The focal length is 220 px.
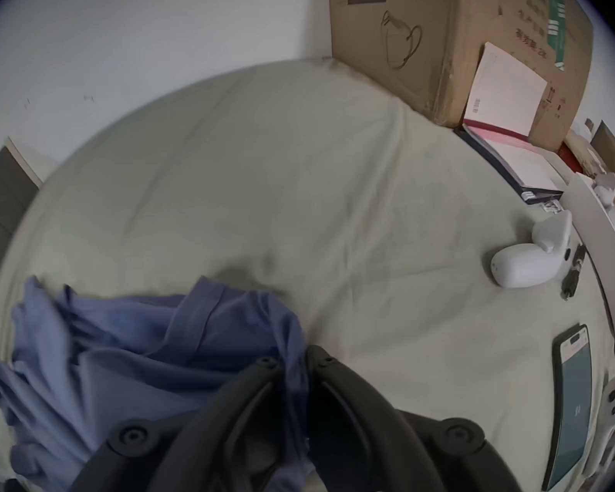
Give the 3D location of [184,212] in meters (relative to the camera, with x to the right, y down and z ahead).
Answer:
(-0.117, -0.034, 0.188)

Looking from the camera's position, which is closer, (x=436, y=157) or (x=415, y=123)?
(x=436, y=157)

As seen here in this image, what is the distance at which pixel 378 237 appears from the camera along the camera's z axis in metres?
0.161

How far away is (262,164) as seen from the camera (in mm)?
217

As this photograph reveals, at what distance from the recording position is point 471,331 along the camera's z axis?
11.8 centimetres

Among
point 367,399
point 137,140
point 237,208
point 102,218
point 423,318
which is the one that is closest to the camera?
point 367,399

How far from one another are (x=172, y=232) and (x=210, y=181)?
2.68 inches

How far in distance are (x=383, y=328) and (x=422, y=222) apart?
3.76 inches

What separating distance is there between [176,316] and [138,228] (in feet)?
0.426

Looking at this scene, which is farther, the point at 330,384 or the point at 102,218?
the point at 102,218

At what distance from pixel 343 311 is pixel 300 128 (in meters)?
0.230

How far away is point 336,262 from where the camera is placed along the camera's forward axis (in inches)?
5.95

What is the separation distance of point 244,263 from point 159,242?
93 millimetres

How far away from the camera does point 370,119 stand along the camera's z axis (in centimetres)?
26.7

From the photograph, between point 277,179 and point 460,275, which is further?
point 277,179

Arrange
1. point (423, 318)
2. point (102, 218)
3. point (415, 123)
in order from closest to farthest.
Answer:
point (423, 318), point (102, 218), point (415, 123)

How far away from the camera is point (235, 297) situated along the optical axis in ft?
0.434

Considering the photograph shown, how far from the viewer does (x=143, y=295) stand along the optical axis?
0.467 feet

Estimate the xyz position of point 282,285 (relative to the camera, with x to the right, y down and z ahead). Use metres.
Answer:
(-0.016, 0.027, 0.143)

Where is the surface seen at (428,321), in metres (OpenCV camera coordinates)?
(0.080, 0.048, 0.125)

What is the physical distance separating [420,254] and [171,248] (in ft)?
0.665

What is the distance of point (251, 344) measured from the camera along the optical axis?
0.118m

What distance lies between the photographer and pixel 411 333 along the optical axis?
0.122 m
